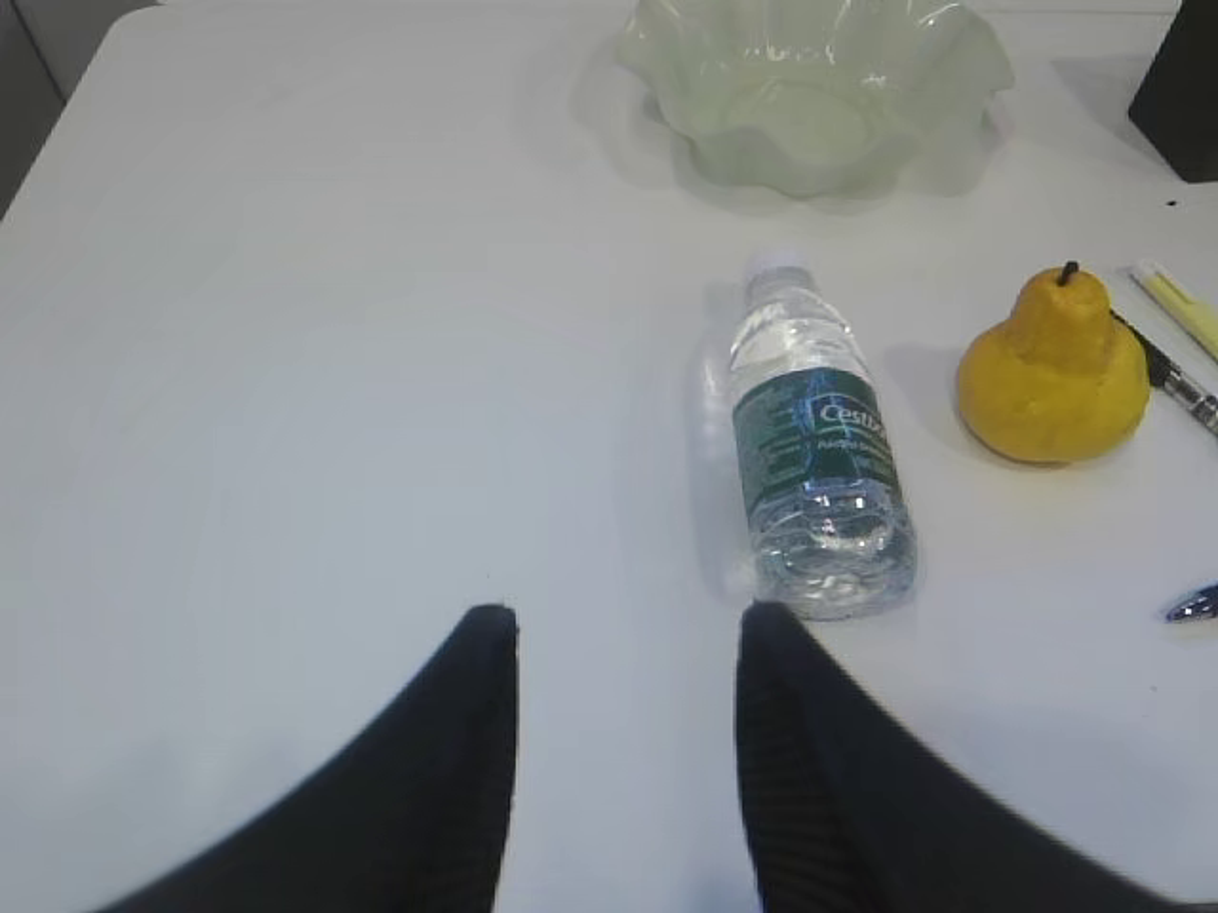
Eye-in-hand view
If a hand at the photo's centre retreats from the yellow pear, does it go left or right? left
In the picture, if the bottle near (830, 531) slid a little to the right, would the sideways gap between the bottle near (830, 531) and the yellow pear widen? no
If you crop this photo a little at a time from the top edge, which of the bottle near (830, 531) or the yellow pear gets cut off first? the yellow pear
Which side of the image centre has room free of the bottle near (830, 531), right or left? left
